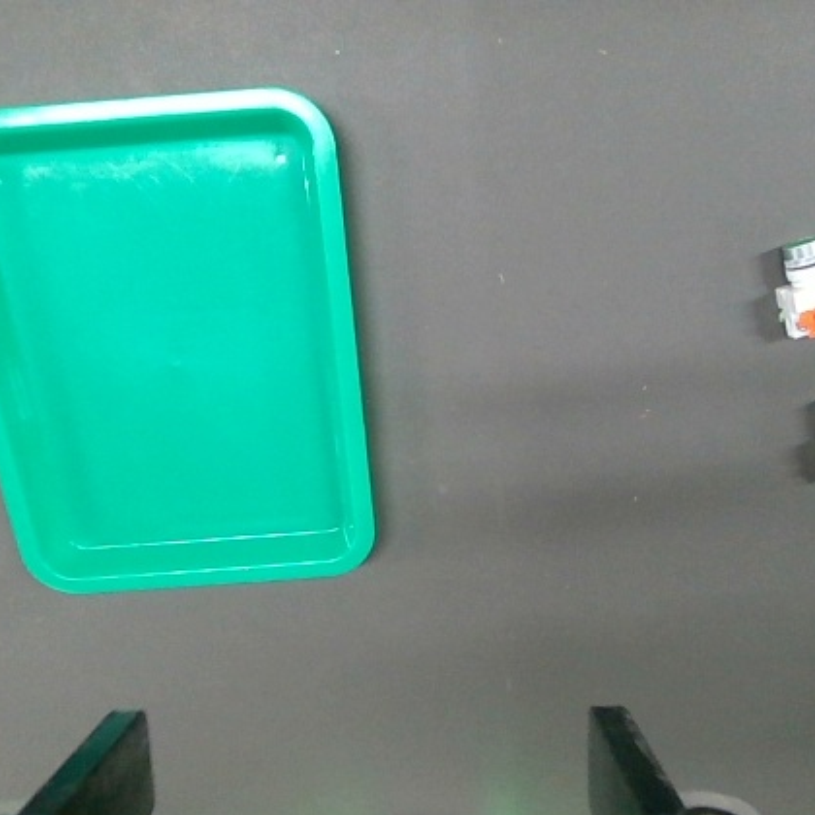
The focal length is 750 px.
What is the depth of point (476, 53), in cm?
46.8
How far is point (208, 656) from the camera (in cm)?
61.7
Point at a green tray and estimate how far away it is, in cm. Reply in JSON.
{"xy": [144, 262], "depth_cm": 50.7}
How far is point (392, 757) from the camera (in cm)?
65.7
